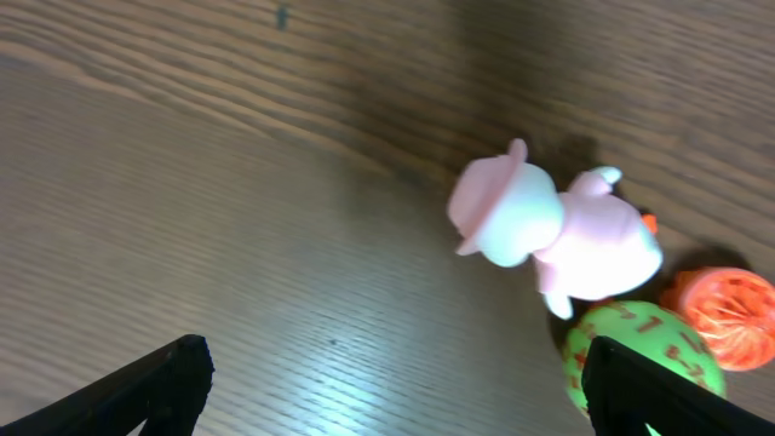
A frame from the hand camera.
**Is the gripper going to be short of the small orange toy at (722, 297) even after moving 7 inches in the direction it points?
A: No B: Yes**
A: No

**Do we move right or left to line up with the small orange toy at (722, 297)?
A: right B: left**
A: right

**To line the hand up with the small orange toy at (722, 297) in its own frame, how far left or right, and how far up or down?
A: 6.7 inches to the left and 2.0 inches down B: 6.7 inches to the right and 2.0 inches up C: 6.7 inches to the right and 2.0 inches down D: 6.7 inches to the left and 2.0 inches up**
C: 6.7 inches to the right and 2.0 inches down

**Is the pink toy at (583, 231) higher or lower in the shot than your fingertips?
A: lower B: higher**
B: higher

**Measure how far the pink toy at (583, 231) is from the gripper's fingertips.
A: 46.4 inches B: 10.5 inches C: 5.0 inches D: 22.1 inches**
C: 5.0 inches

